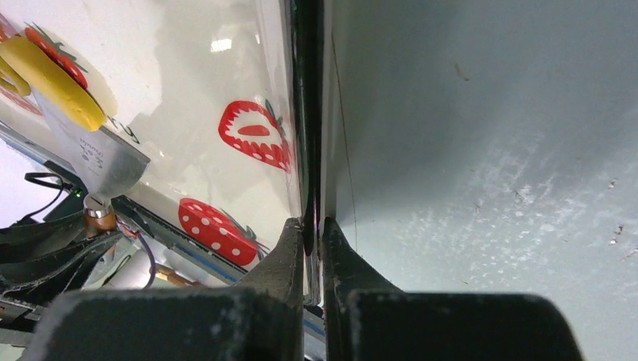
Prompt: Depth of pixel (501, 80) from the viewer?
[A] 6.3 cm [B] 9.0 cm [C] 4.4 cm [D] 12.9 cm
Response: [A]

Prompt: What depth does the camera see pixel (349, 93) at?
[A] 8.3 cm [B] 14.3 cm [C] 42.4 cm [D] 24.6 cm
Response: [A]

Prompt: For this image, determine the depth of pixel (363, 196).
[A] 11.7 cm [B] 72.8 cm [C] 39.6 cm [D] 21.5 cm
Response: [A]

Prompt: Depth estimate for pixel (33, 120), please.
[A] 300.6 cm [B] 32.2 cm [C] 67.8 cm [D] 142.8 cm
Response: [B]

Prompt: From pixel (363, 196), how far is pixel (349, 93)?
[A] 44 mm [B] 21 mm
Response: [A]

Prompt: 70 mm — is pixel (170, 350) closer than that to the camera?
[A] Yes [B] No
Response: [A]

